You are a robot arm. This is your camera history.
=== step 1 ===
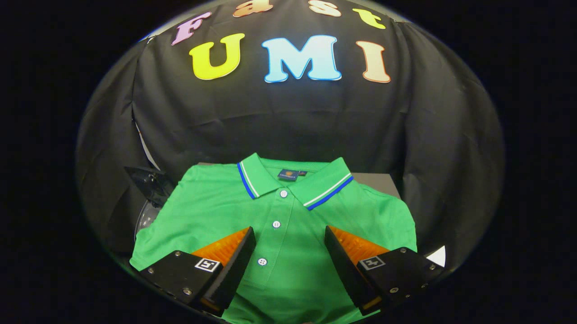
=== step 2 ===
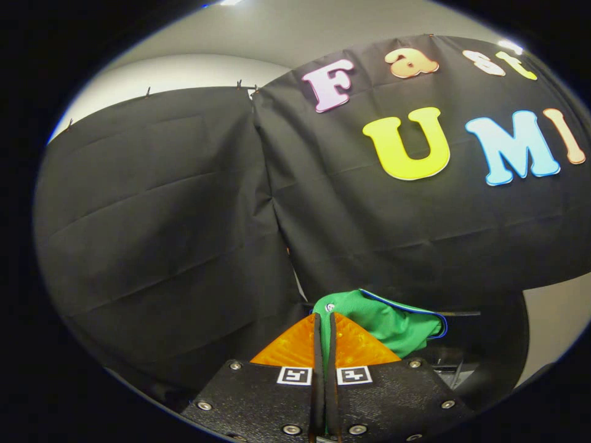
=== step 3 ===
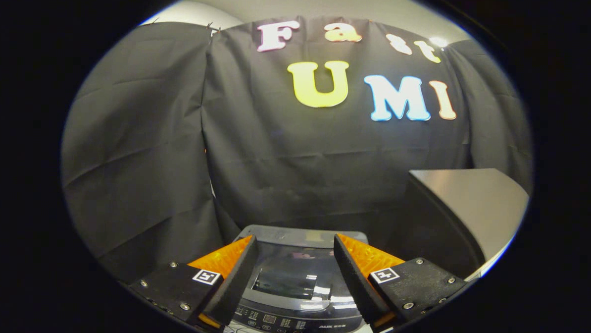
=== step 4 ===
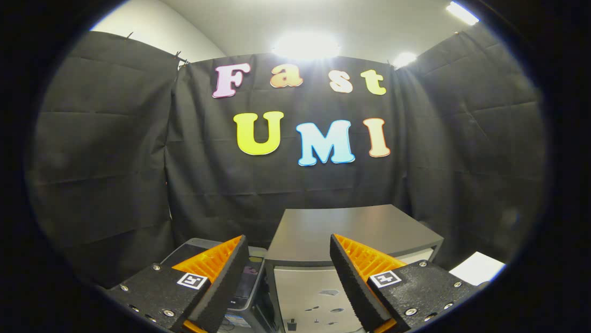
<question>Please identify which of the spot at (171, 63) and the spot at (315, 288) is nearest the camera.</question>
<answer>The spot at (315, 288).</answer>
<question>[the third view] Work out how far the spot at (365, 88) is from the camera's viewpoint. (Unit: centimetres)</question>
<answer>71.3cm.</answer>
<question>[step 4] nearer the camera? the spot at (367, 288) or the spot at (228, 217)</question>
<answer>The spot at (367, 288).</answer>
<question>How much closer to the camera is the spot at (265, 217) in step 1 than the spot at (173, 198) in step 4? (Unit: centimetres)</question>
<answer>72.1cm.</answer>
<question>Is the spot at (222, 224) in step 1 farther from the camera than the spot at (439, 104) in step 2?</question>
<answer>Nope.</answer>
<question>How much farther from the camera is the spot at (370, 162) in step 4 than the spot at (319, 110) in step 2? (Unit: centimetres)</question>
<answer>27.8cm.</answer>
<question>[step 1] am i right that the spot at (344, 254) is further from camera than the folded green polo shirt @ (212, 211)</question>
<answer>Nope.</answer>
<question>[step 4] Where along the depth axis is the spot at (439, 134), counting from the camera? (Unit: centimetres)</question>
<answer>78.5cm.</answer>
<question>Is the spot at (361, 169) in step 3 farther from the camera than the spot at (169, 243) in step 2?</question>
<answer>Yep.</answer>
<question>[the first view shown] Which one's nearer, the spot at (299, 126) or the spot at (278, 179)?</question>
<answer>The spot at (278, 179).</answer>
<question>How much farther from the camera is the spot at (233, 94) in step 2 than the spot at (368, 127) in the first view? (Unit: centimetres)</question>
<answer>24.9cm.</answer>
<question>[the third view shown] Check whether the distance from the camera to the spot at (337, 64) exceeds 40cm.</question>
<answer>Yep.</answer>
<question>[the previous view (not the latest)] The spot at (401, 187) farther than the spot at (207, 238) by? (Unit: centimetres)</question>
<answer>11.3cm.</answer>
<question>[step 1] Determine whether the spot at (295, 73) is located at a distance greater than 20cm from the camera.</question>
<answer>Yep.</answer>
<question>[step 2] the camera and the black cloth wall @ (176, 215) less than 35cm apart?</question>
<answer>Nope.</answer>
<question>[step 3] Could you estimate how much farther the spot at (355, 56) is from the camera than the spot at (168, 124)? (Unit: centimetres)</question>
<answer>13.4cm.</answer>
